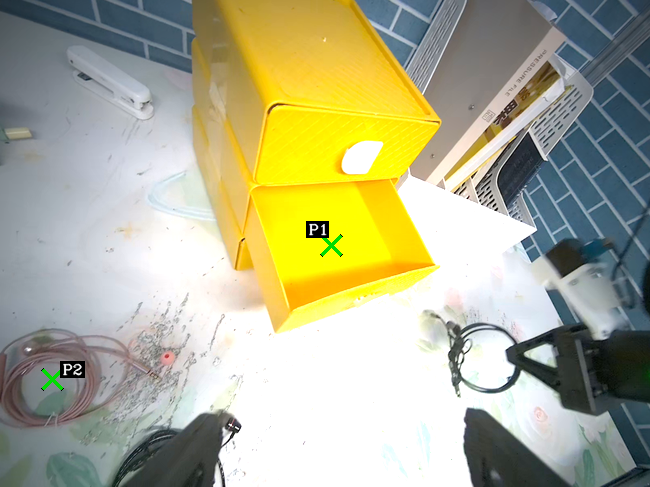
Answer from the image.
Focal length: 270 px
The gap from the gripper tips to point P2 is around 11.5 in.
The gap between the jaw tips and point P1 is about 9.3 in.
